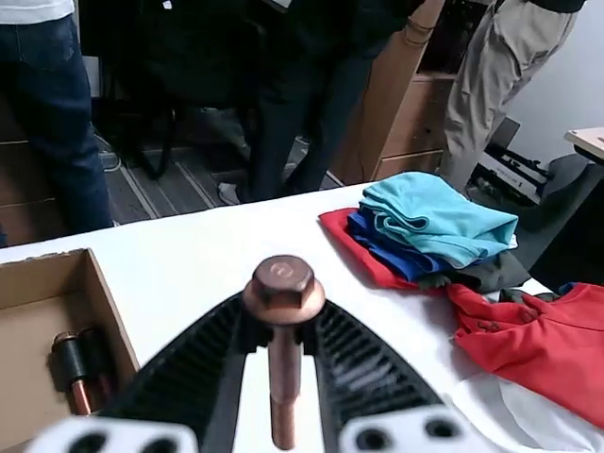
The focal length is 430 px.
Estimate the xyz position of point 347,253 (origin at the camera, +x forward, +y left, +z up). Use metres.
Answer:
(0.557, -0.060, -0.036)

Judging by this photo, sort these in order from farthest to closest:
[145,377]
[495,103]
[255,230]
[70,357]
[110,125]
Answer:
[110,125], [495,103], [255,230], [70,357], [145,377]

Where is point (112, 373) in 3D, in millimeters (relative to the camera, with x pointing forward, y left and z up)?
(349, 154, -120)

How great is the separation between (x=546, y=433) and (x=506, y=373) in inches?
2.28

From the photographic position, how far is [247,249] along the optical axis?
0.523 metres

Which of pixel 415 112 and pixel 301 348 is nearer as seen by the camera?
pixel 301 348

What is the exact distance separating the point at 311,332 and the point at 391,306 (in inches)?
15.67

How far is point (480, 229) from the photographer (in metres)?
0.539

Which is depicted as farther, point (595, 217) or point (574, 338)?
point (595, 217)

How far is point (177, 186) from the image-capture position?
71.59 inches

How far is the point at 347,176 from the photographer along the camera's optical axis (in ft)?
7.179

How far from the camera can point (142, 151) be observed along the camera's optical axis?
1.918 metres

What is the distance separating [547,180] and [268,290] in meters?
2.485

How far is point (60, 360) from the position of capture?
343 mm

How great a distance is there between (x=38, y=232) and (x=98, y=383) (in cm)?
108.5

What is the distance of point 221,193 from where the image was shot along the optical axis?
5.923 ft

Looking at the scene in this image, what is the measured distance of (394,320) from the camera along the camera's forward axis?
0.481m

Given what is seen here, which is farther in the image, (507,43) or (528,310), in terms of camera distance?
(507,43)

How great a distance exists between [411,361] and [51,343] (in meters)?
0.337

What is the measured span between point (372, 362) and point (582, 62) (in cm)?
240.2

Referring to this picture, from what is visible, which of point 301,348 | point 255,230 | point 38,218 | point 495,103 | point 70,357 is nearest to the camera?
point 301,348

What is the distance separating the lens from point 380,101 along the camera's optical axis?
1.875 metres

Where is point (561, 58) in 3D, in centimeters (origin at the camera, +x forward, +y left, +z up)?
(204.9, -124.5, 80.8)
